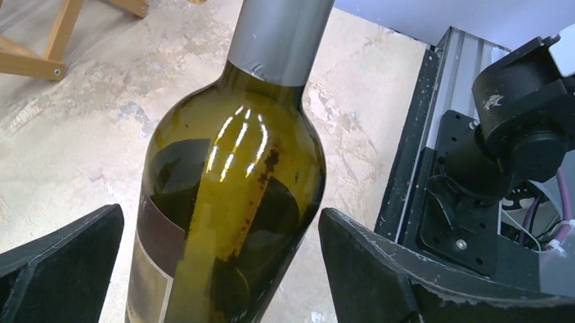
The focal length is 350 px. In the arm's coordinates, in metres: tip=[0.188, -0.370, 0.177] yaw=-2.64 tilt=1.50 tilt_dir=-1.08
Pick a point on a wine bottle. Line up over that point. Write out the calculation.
Wine bottle: pixel (234, 174)
Spot straight below the gripper: (220, 214)
Gap right in the image: about 0.002 m
Gap up in the image: about -0.007 m, after correcting for the viewing angle (in raw pixels, the point is above the landing spot)
Image right, in the arm's axes = (cos(yaw), sin(yaw)) = (cos(-2.64), sin(-2.64)) = (-0.877, -0.481)
Image up, in the arm's axes = (-sin(yaw), cos(yaw)) = (0.481, -0.877)
Move = gap right * image right + gap up * image up = 0.002 * (-0.877, -0.481) + (-0.007) * (0.481, -0.877) = (-0.005, 0.005) m
Target = tip + move = (0.188, -0.370) + (-0.005, 0.005) = (0.183, -0.365) m
Length of the move = sqrt((-0.005)^2 + 0.005^2) = 0.007 m
Already lined up (within 0.02 m)? 0.007 < 0.02, so yes
